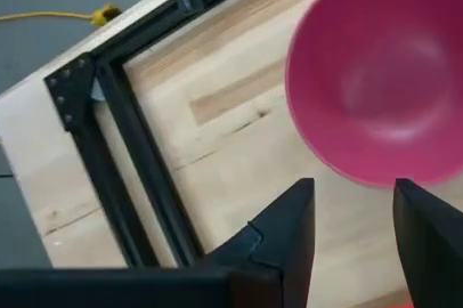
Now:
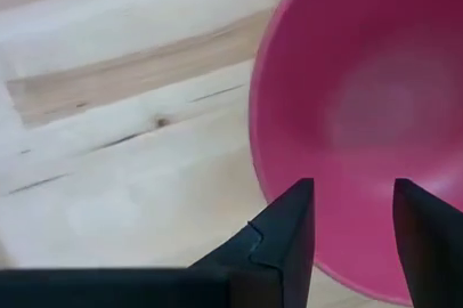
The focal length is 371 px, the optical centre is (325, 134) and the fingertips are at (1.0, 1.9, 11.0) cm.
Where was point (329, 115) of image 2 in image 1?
[346, 94]
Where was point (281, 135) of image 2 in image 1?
[317, 114]
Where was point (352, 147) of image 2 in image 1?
[365, 112]
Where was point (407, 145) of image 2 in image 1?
[400, 105]
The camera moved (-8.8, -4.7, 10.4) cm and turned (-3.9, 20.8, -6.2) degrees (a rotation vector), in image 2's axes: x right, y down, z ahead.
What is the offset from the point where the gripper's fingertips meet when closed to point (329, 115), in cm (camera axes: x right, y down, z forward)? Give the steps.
Match in image 1: (346, 94)
Lens distortion: small
Without the rotation = (346, 94) rotated by (3.9, -20.8, 6.2) degrees = (213, 61)
Shift in x = 213 - 329 = -116 px
Pixels from centre = 213 - 325 = -112 px
Depth = (focal length * move right - pixels from centre * move ahead) / shift = (371 * (-8.8) - (-112) * 10.4) / (-116) = (-3264.8 - (-1164.8)) / (-116) = -2100 / (-116) = 18.1 cm
Right of the camera = (x - centre x) * depth / focal length = (329 - 325) * 18.1 / 371 = 0.2 cm
Down from the camera = (y - centre y) * depth / focal length = (115 - 134) * 18.1 / 371 = -0.9 cm
From the fingertips = (right, down, depth) - fingertips = (0.2, -0.9, 18.1) - (1.0, 1.9, 11.0) = (-0.8, -2.8, 7.1) cm
Is that point where the fingertips would close? no
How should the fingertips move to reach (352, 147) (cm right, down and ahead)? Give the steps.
Match in image 1: (365, 112)
Lens distortion: small
Without the rotation = (365, 112) rotated by (3.9, -20.8, 6.2) degrees = (232, 82)
Shift in x = 232 - 352 = -120 px
Pixels from centre = 232 - 325 = -93 px
Depth = (focal length * move right - pixels from centre * move ahead) / shift = (371 * (-8.8) - (-93) * 10.4) / (-120) = (-3264.8 - (-967.2)) / (-120) = -2297.6 / (-120) = 19.1 cm
Right of the camera = (x - centre x) * depth / focal length = (352 - 325) * 19.1 / 371 = 1.4 cm
Down from the camera = (y - centre y) * depth / focal length = (147 - 134) * 19.1 / 371 = 0.7 cm
From the fingertips = (right, down, depth) - fingertips = (1.4, 0.7, 19.1) - (1.0, 1.9, 11.0) = (0.4, -1.2, 8.1) cm
Is that point where the fingertips would close? no
